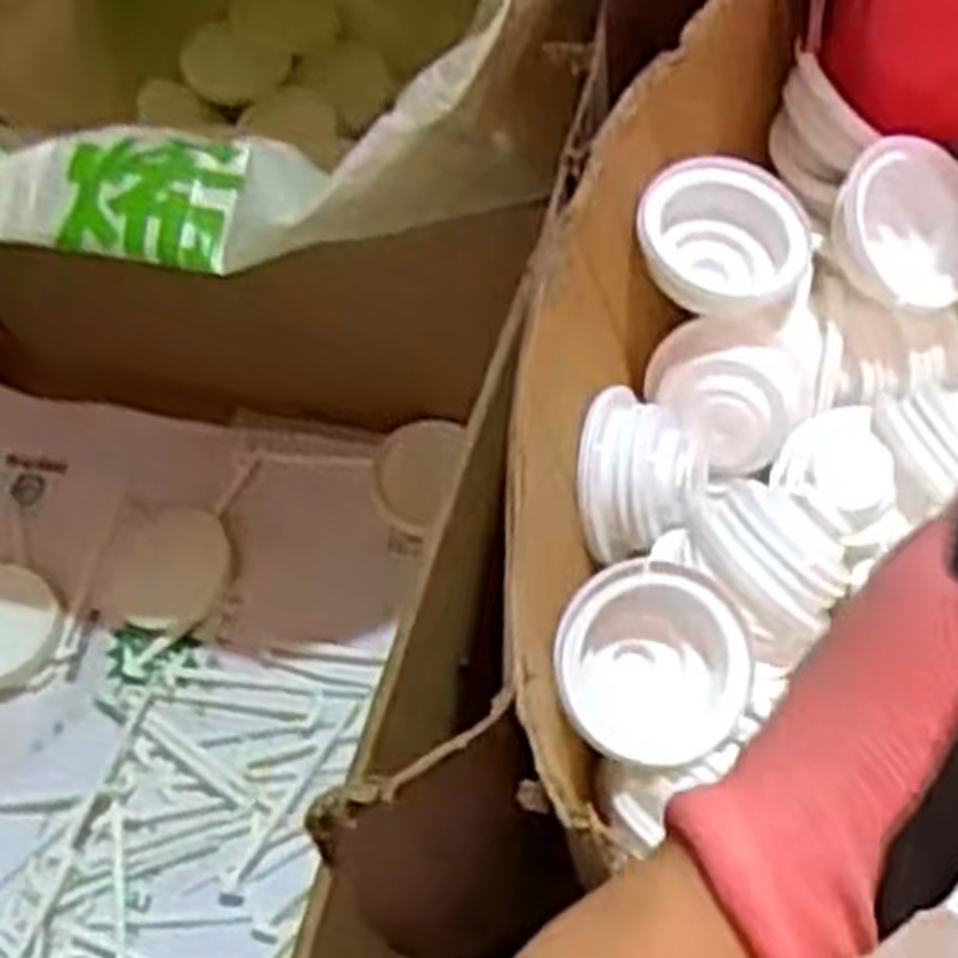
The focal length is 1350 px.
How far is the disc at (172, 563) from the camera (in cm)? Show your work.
Edges: (174, 507), (174, 634)
Actual size ≈ 8.1 cm
Size in the image = 634 - 507 = 127 px
Distance from the camera = focal length × actual size / size in the image = 1350 × 8.1 / 127 = 86.1 cm
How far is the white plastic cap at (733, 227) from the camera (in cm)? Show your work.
Edges: (636, 236), (812, 237)
Actual size ≈ 7.7 cm
Size in the image = √((812 - 636)² + (237 - 236)²) = 176 px
Distance from the camera = focal length × actual size / size in the image = 1350 × 7.7 / 176 = 59.1 cm
